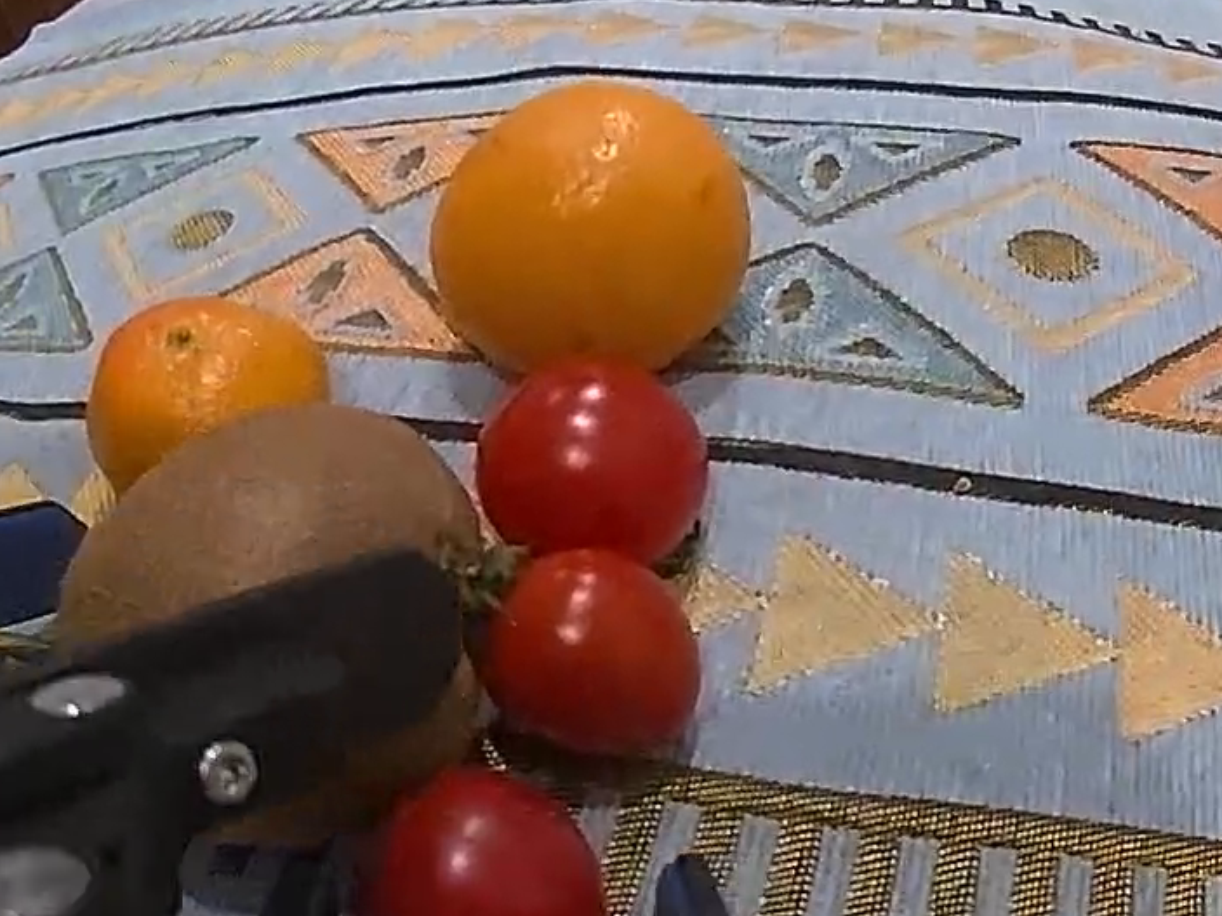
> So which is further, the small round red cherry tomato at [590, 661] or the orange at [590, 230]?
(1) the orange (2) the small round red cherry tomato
1
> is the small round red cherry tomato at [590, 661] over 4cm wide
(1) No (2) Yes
1
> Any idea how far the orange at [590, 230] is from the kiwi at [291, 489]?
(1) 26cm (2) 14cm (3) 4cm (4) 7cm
4
